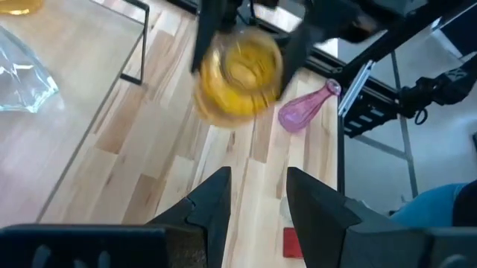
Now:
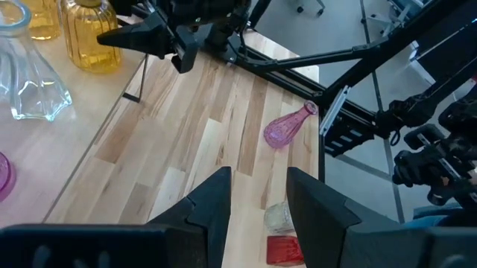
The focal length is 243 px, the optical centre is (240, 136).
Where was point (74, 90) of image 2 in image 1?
[60, 74]
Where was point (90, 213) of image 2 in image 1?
[93, 207]
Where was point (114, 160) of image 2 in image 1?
[116, 150]
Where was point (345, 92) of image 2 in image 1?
[368, 68]
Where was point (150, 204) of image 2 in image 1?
[156, 198]
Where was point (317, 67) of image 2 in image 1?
[336, 40]
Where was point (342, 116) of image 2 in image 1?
[363, 94]
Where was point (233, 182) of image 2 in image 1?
[245, 172]
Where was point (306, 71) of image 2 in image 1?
[325, 45]
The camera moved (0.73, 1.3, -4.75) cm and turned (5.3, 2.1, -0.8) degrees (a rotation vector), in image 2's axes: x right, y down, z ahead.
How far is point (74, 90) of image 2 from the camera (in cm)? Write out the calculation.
Same point in image 1: (60, 74)
Lens distortion: small
With the camera's turn undone = (60, 74) rotated by (-5.3, -2.1, 0.8) degrees = (50, 93)
Disparity in x = 50 − 74 = -24 px
Pixels from centre = 50 − 240 = -190 px
Depth = (focal length × move right − pixels from centre × move ahead) ÷ disparity = (243 × 0.73 − (-190) × (-4.75)) ÷ (-24) = (177.39 − 902.5) ÷ (-24) = -725.11 ÷ (-24) = 30.2 cm
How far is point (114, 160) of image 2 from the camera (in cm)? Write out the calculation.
Same point in image 1: (116, 150)
Lens distortion: small
With the camera's turn undone = (116, 150) rotated by (-5.3, -2.1, 0.8) degrees = (103, 171)
Disparity in x = 103 − 114 = -11 px
Pixels from centre = 103 − 240 = -137 px
Depth = (focal length × move right − pixels from centre × move ahead) ÷ disparity = (243 × 0.73 − (-137) × (-4.75)) ÷ (-11) = (177.39 − 650.75) ÷ (-11) = -473.36 ÷ (-11) = 43.0 cm
